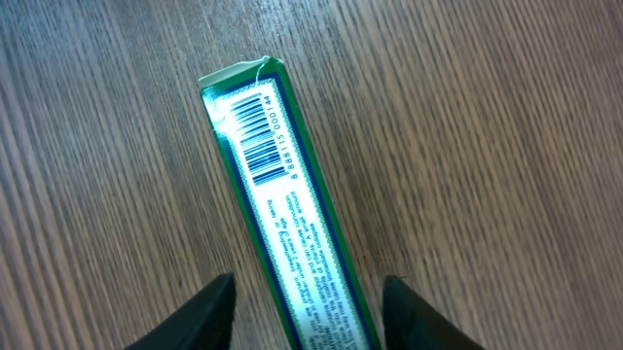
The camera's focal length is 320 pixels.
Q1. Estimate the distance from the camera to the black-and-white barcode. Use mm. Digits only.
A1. 82

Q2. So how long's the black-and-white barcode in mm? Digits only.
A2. 22

